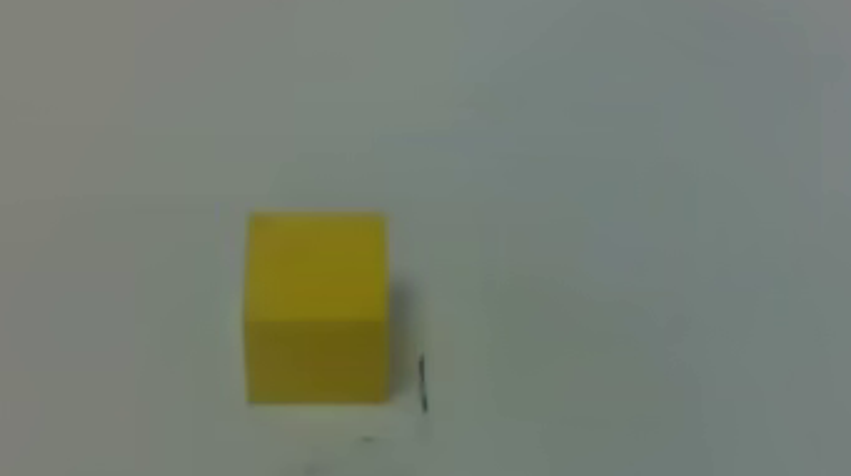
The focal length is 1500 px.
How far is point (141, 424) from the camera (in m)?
0.430
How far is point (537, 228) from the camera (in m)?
0.486
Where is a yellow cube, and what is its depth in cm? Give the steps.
Position in the image: (318, 262)
Edge pixels: (316, 215), (316, 402)
Span in pixels = 402 - 215 = 187 px
Physical span ~ 5.4 cm
Distance from the camera = focal length * physical span / span in pixels = 1500 * 5.4 / 187 = 43.3 cm
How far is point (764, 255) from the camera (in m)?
0.482
